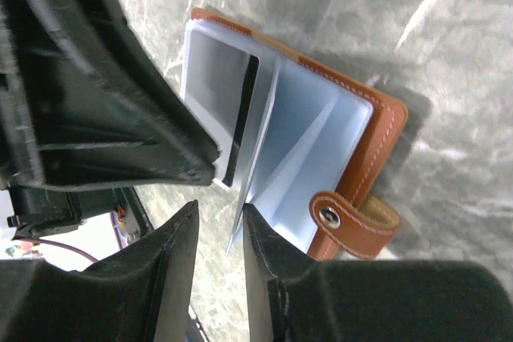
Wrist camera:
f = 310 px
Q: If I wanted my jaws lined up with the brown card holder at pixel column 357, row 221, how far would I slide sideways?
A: 0.056 meters to the right
